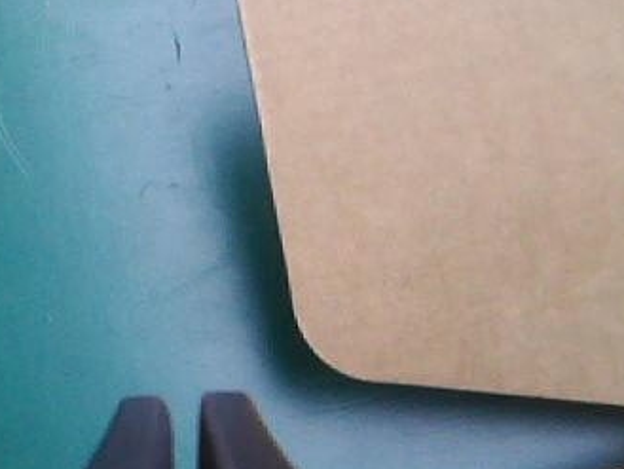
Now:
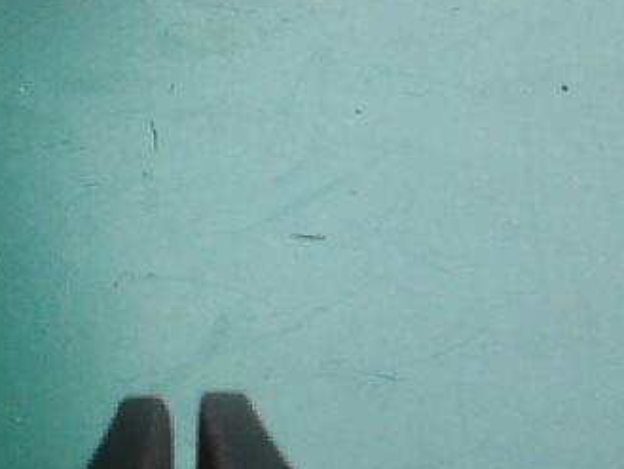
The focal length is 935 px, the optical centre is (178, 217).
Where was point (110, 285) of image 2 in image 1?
[135, 195]
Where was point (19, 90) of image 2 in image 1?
[45, 2]
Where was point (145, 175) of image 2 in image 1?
[168, 88]
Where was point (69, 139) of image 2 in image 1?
[94, 51]
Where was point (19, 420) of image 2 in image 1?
[51, 320]
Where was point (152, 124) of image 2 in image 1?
[175, 37]
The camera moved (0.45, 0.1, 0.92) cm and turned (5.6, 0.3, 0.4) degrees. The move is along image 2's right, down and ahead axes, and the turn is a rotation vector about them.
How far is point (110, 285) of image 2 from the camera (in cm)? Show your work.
Match in image 1: (135, 195)
Lens distortion: small
With the camera's turn undone = (135, 195) rotated by (-5.6, -0.3, -0.4) degrees = (130, 287)
Shift in x = 130 − 110 = 20 px
Pixels from centre = 130 − 178 = -48 px
Depth = (focal length × move right − pixels from centre × move ahead) ÷ shift = (935 × 0.45 − (-48) × 0.92) ÷ 20 = (420.75 − (-44.16)) ÷ 20 = 464.91 ÷ 20 = 23.2 cm
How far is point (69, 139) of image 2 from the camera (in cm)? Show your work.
Match in image 1: (94, 51)
Lens distortion: small
With the camera's turn undone = (94, 51) rotated by (-5.6, -0.3, -0.4) degrees = (89, 144)
Shift in x = 89 − 69 = 20 px
Pixels from centre = 89 − 178 = -89 px
Depth = (focal length × move right − pixels from centre × move ahead) ÷ shift = (935 × 0.45 − (-89) × 0.92) ÷ 20 = (420.75 − (-81.88)) ÷ 20 = 502.63 ÷ 20 = 25.1 cm
